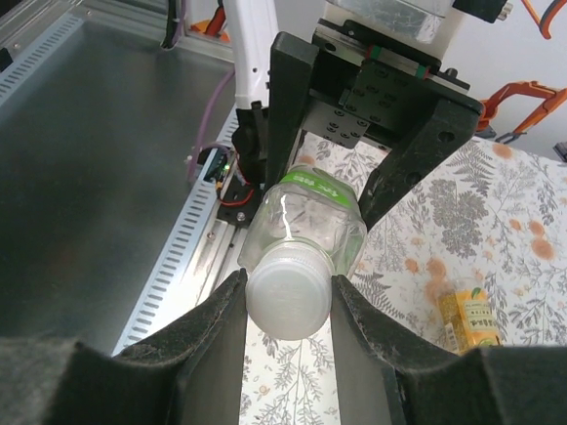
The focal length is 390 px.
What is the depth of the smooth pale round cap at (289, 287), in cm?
14.6
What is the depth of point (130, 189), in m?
0.558
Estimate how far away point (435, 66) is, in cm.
17.8
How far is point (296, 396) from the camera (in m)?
0.446
